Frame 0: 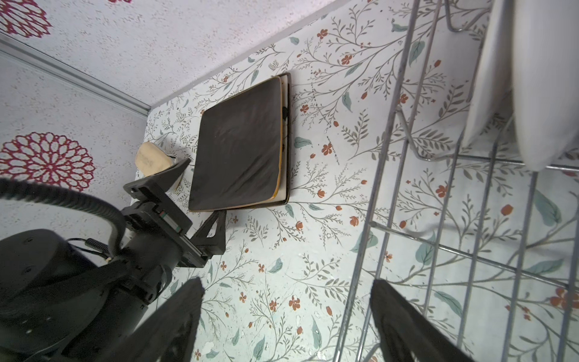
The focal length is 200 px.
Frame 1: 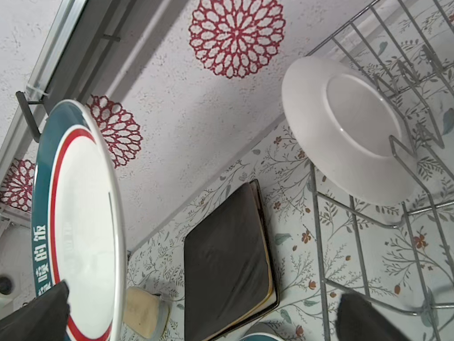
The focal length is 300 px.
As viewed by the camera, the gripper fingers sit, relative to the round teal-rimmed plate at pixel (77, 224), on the right.
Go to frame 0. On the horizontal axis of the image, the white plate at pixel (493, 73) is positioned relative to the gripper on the right.
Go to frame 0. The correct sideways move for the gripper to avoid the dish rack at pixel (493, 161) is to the left.
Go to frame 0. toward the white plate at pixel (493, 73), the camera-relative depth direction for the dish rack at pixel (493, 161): closer
